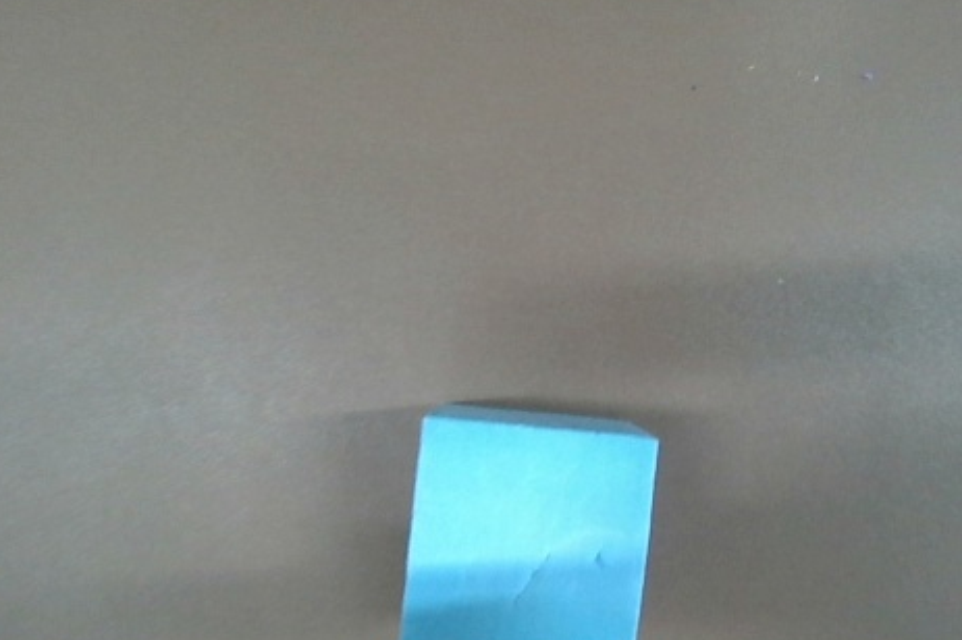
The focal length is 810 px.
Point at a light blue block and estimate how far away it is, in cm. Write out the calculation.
Pixel: (532, 503)
Edge pixels: (413, 525), (646, 549)
Size in the image = √((646 − 413)² + (549 − 525)²) = 234 px
Physical size ≈ 5.9 cm
Distance = focal length × physical size ÷ size in the image = 810 × 5.9 ÷ 234 = 20.4 cm
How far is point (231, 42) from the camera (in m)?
0.252
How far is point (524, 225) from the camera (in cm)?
25.5
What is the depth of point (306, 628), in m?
0.264
